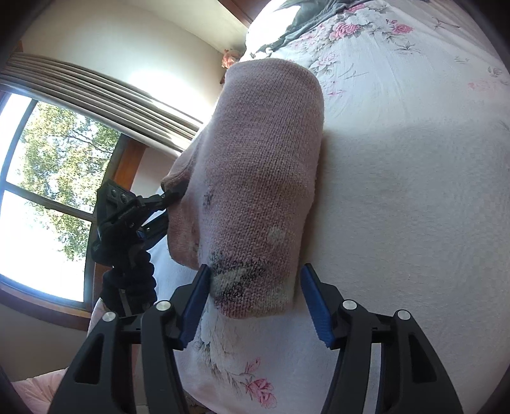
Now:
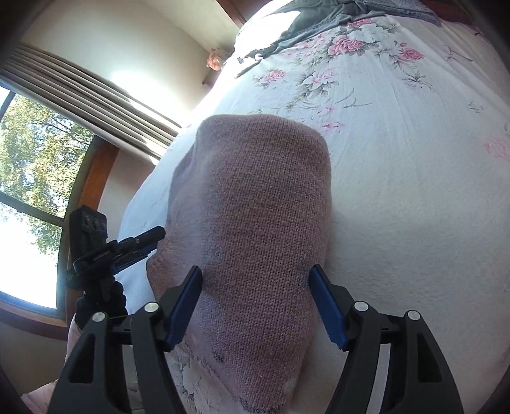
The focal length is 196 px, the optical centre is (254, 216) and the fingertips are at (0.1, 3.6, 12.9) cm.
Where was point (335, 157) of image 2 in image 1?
[336, 112]
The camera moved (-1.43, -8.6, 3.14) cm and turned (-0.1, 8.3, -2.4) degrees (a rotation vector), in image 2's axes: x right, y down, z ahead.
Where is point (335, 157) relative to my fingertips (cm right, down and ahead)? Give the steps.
Match in image 1: (336, 112)
Lens distortion: too large to triangulate
Estimated depth ≈ 25.4 cm
Right of the camera ≈ 11.6 cm
Down from the camera ≈ -8.5 cm
From the fingertips = (right, down, depth) − fingertips = (11.6, -8.5, 25.4) − (0.1, 3.6, 12.9) = (11.5, -12.1, 12.5) cm
Between the fingers? no
